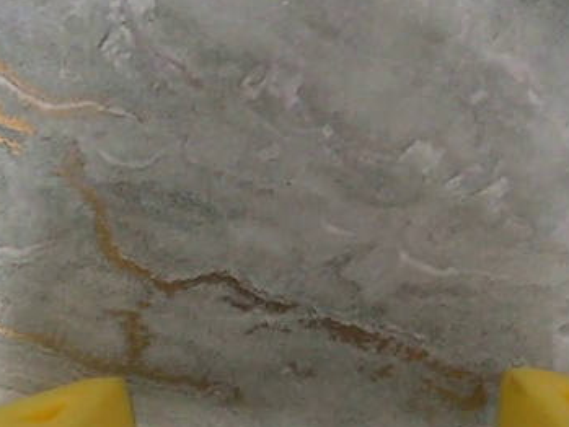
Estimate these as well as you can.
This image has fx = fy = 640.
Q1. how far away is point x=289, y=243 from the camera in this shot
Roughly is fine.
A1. 9 cm.

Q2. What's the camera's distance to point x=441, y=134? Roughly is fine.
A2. 8 cm.

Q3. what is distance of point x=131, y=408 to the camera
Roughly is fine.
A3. 10 cm.

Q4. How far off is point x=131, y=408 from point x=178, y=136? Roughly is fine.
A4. 4 cm.

